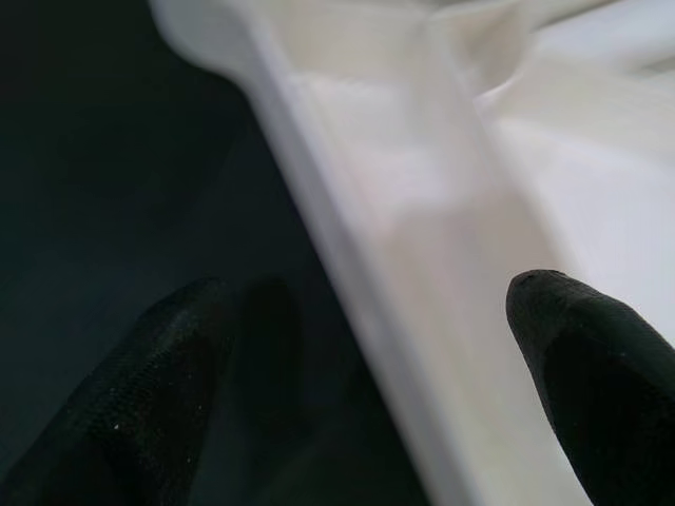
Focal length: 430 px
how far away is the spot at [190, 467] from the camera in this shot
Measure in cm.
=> 7.3
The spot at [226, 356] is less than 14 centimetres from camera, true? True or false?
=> true
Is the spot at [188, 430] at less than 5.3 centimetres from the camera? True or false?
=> false
